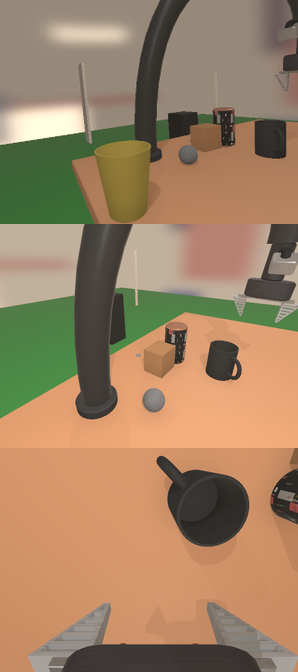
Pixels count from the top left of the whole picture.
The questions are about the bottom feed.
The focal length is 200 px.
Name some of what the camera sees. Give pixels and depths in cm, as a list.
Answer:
- mug [206, 504]: 27.3 cm

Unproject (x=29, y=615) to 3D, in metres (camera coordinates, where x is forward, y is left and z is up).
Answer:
(0.362, 0.221, -0.103)

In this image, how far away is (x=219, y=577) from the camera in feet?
1.090

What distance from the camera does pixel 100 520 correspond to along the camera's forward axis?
283 mm

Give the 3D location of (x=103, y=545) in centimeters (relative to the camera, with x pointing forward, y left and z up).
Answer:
(30.2, 7.0, 2.2)

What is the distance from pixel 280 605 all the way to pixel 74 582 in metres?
0.374

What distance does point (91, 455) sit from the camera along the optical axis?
24.6 centimetres

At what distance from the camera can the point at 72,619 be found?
36.9cm

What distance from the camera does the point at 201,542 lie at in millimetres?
210

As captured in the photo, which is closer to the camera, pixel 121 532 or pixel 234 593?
pixel 121 532

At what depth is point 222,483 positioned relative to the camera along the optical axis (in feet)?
0.749

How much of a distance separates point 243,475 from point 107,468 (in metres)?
0.179

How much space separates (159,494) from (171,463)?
0.081 metres

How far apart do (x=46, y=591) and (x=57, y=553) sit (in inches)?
3.09

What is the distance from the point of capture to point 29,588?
0.335 meters

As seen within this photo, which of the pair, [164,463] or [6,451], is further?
[6,451]

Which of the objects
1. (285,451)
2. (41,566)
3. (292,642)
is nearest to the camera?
(285,451)

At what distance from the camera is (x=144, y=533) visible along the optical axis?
0.294 meters
